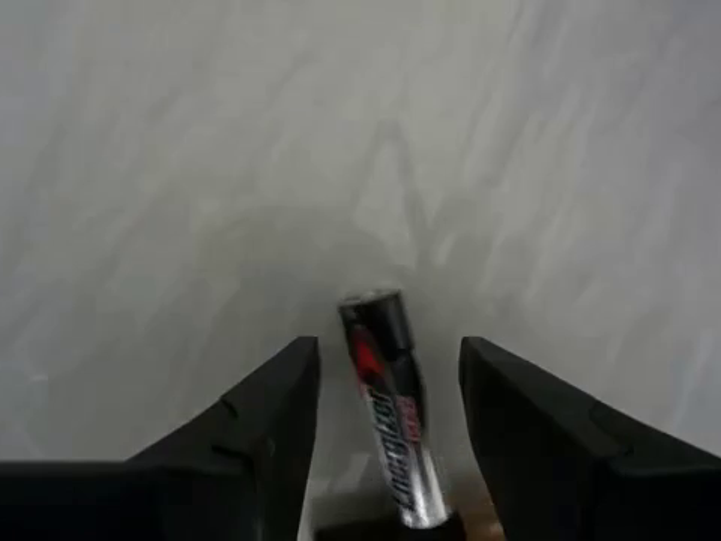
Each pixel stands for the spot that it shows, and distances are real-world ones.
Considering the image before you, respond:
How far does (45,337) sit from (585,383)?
125mm

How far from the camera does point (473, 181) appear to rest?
0.379 feet

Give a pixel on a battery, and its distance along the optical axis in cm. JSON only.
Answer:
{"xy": [385, 406], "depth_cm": 9.9}

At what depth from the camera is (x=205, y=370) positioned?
0.106 m

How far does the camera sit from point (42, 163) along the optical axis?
99mm

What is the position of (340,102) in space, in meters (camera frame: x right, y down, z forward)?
(-0.005, -0.038, 0.110)

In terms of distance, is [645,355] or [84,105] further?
[645,355]

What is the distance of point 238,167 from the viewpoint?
10.6 cm

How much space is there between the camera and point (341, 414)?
0.111 meters

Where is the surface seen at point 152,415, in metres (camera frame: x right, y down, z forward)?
(-0.046, 0.032, 0.104)

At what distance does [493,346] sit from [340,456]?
43 millimetres

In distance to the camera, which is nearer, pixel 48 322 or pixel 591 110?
pixel 48 322

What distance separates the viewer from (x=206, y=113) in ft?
0.344

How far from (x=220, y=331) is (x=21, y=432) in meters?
0.047

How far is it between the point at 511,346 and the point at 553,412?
0.048 metres

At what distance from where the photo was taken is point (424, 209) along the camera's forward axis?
0.373 ft

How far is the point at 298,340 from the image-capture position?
0.332 feet
